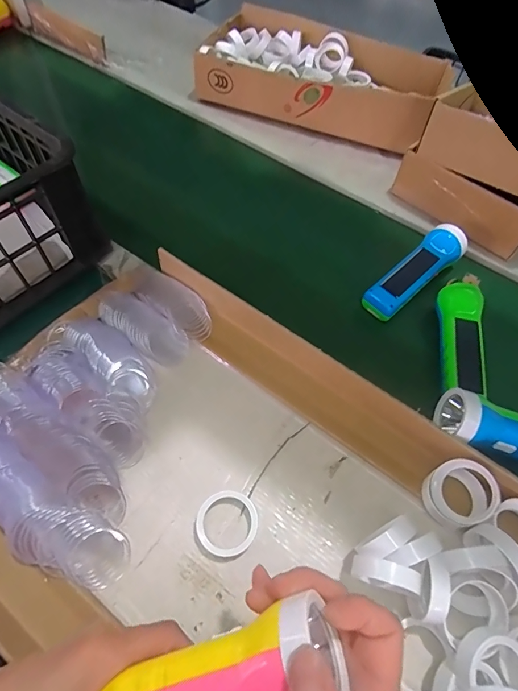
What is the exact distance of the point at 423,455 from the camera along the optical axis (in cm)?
36.3

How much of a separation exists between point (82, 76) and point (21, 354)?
647mm

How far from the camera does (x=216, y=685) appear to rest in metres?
0.185

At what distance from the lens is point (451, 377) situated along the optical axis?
42.3 centimetres

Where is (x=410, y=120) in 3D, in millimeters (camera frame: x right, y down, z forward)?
(229, -339, 597)

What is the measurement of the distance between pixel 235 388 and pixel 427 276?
0.916 feet

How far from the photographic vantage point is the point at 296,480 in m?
0.374

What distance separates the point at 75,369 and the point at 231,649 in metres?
0.293

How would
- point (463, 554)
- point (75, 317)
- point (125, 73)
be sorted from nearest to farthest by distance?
1. point (463, 554)
2. point (75, 317)
3. point (125, 73)

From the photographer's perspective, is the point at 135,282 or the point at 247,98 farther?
the point at 247,98

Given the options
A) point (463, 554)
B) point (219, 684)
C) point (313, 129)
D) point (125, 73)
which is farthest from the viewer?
point (125, 73)

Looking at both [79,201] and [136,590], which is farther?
[79,201]

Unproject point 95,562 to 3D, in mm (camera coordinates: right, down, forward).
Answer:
(-137, 182, 328)

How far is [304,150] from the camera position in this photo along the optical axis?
657mm

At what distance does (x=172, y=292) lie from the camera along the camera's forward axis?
0.455 m

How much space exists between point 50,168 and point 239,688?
0.431m

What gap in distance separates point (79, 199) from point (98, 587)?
1.261 ft

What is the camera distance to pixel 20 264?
0.436 metres

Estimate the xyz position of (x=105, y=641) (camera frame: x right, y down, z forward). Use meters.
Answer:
(-0.086, 0.166, 0.218)

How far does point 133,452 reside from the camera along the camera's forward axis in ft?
1.241

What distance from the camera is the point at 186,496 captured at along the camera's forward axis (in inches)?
14.29

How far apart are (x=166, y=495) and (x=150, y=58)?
2.655 ft

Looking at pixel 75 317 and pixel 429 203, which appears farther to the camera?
pixel 429 203
